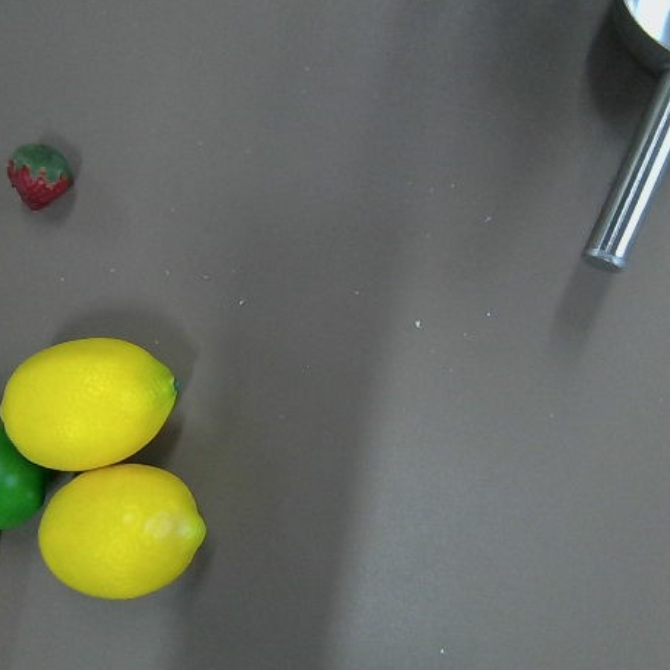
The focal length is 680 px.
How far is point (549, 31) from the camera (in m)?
0.35
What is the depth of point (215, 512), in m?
0.38
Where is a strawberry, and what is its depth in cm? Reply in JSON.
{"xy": [37, 168], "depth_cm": 35.9}
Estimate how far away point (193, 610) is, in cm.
38.1
